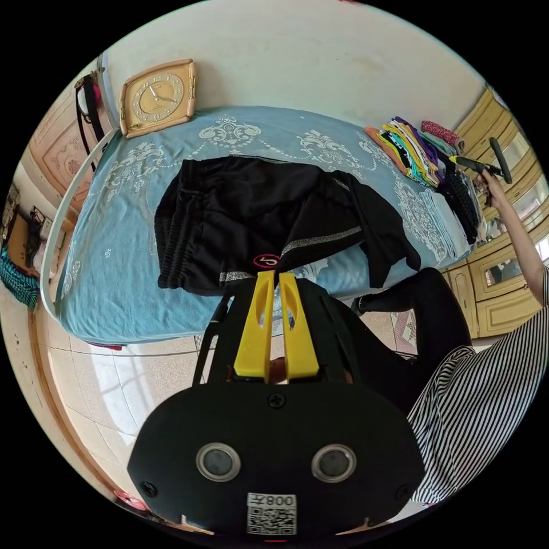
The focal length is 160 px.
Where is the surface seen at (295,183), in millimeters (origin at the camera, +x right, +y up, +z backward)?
(49, 247, -372)

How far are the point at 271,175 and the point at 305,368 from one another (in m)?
0.46

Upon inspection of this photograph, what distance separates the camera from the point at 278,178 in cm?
38.8

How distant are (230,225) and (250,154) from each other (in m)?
0.32

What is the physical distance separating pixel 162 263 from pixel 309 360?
341 millimetres

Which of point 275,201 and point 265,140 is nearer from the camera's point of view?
point 275,201

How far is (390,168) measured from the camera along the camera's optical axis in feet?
1.97

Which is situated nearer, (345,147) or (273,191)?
(273,191)

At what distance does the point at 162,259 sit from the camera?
11.36 inches

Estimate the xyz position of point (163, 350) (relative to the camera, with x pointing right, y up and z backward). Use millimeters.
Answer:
(-623, -394, -705)

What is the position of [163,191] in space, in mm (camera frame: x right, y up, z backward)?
(-319, 246, -345)

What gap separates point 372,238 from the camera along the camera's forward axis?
1.264 feet

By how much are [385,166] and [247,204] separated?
0.79 metres

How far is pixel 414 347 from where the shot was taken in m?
0.98

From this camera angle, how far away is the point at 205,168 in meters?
0.36

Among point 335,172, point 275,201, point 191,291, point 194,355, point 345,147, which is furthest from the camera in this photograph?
point 194,355

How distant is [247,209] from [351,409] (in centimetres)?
38.0

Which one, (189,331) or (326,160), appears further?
(326,160)

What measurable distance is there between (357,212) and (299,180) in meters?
0.18

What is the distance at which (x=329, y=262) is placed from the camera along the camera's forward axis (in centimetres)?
35.4

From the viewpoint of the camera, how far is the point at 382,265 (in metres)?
0.38

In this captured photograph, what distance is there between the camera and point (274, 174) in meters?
0.39

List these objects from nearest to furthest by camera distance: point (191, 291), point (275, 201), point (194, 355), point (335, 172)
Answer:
point (191, 291), point (275, 201), point (335, 172), point (194, 355)
